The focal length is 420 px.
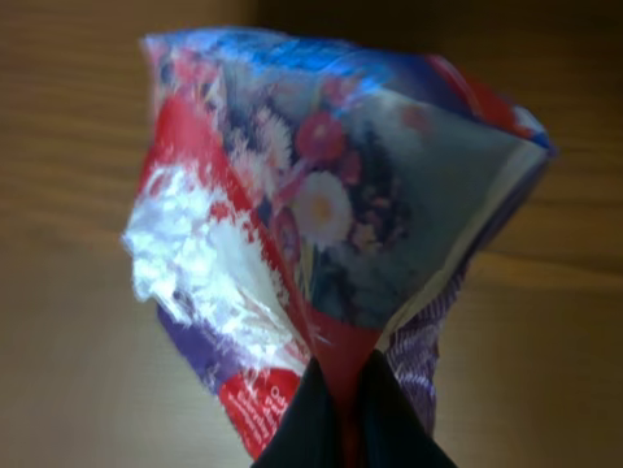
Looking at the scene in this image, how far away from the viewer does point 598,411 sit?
0.23m

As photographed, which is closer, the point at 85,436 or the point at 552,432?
the point at 552,432

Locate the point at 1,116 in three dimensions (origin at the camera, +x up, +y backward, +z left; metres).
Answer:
(0.062, -0.229, 0.162)

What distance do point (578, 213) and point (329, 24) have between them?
0.525 ft

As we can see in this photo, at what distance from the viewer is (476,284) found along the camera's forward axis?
0.731ft

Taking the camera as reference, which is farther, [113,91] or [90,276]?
[90,276]

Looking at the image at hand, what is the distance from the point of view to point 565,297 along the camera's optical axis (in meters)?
0.22

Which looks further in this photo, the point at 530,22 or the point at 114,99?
the point at 114,99

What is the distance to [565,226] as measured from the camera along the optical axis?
21.3 cm

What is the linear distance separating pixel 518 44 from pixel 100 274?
0.25 metres

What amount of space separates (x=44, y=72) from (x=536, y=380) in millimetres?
312

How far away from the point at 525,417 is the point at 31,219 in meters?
0.30

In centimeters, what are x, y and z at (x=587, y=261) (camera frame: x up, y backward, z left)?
(-1.5, -21.5, -14.8)

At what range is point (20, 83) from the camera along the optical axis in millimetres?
225

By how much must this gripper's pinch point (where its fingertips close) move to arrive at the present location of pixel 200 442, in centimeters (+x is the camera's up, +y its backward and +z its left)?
(-9.1, -16.2, 7.2)

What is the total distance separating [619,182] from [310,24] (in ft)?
0.58

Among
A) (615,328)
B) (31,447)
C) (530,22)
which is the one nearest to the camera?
(530,22)

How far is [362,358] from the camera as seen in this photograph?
0.08 metres

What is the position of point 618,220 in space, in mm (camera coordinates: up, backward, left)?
(7, -210, -161)

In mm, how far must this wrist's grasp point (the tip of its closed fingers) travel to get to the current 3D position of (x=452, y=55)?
175

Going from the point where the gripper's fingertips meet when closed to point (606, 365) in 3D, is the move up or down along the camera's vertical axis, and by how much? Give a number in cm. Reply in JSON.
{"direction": "down", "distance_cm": 4.0}

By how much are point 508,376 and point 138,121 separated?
244mm

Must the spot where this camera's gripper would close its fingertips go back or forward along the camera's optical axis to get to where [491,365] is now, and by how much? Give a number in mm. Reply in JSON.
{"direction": "forward", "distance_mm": 136}

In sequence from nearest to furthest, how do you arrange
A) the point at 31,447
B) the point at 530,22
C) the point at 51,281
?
the point at 530,22 → the point at 51,281 → the point at 31,447

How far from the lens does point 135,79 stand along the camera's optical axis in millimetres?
219

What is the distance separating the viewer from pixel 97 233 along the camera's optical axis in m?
0.24

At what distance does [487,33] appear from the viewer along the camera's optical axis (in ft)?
0.65
